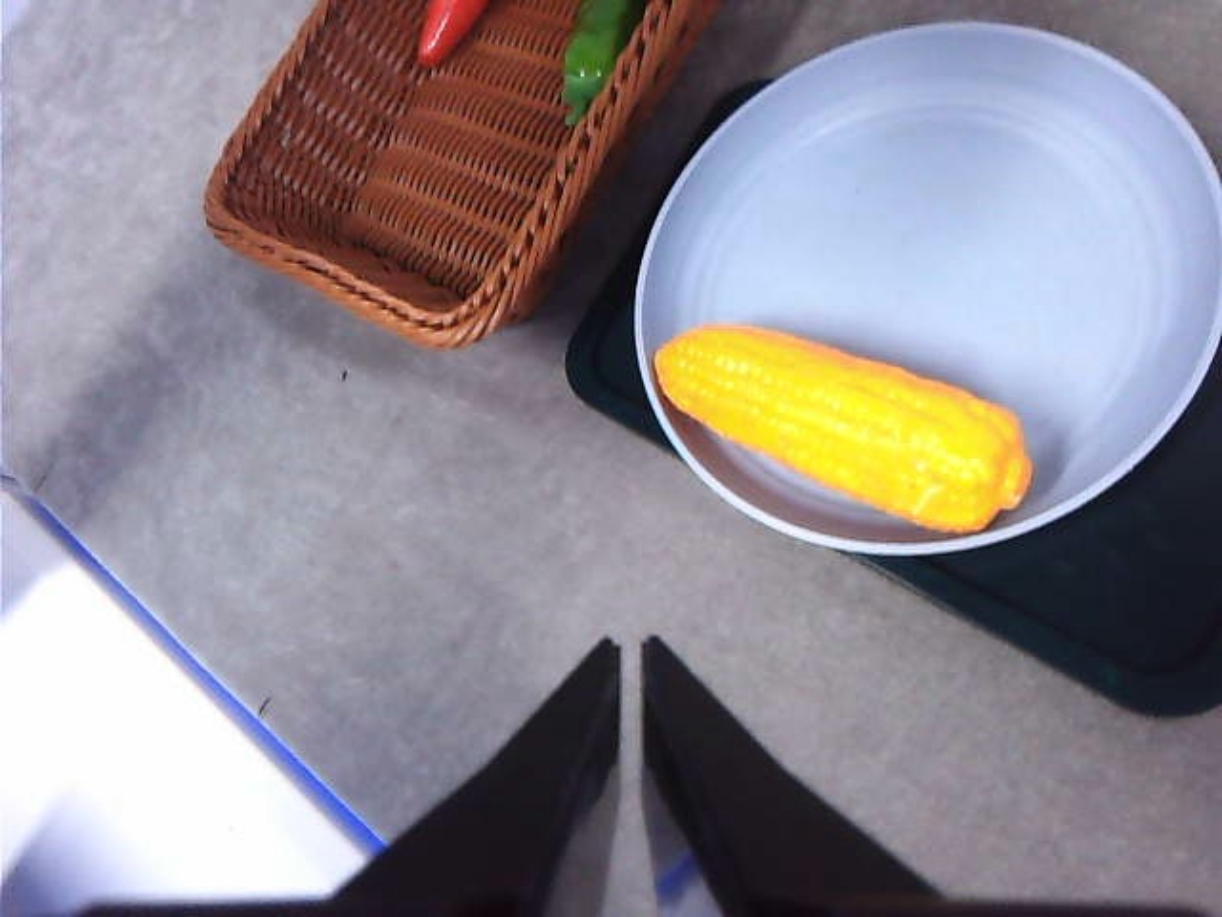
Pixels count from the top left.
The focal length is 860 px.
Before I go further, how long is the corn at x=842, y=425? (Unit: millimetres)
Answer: Around 135 mm.
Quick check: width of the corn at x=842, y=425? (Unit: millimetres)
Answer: Around 45 mm.
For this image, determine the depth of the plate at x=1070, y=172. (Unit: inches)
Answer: Around 12.3 in.
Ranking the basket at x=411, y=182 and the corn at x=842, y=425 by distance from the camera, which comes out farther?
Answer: The basket.
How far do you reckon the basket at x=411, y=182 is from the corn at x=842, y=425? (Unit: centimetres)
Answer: Around 27.0 cm.
